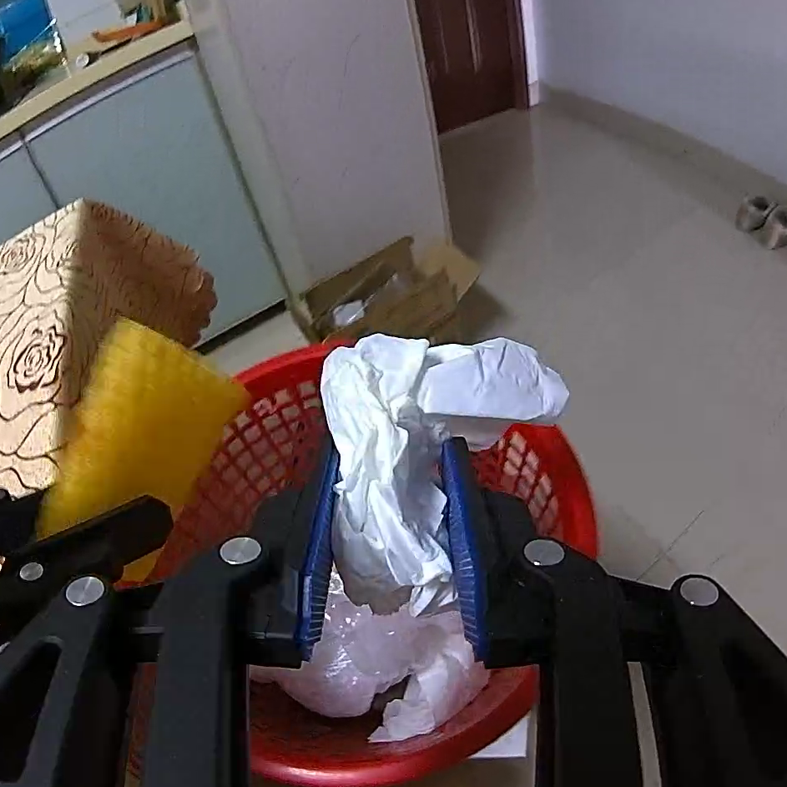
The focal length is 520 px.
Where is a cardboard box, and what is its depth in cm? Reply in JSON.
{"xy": [408, 297], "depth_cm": 91.3}
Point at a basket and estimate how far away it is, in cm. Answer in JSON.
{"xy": [269, 444], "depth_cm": 26.9}
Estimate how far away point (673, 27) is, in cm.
128.3
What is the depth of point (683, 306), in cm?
108.9
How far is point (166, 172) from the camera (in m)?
0.938
